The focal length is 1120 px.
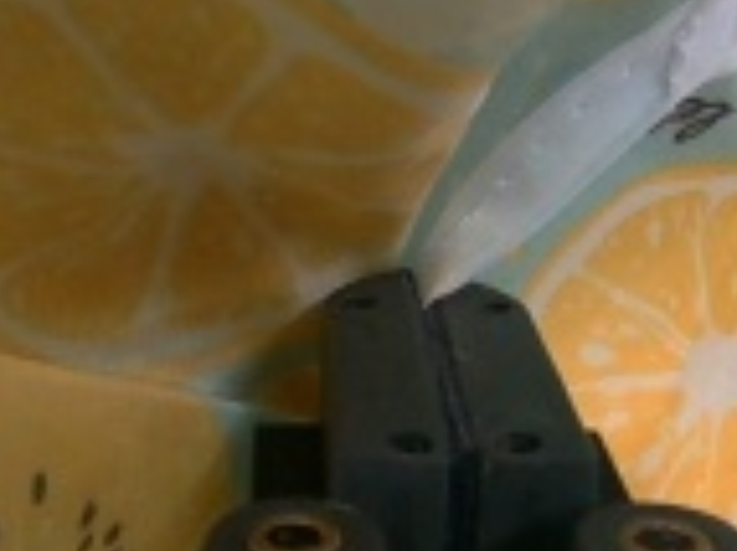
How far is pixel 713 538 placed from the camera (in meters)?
0.074

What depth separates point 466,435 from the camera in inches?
3.43

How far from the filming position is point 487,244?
0.129 metres

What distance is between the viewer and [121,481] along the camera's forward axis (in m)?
0.099

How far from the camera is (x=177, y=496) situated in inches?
3.90

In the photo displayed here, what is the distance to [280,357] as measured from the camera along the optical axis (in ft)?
0.404

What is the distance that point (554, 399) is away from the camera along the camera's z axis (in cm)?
9.0
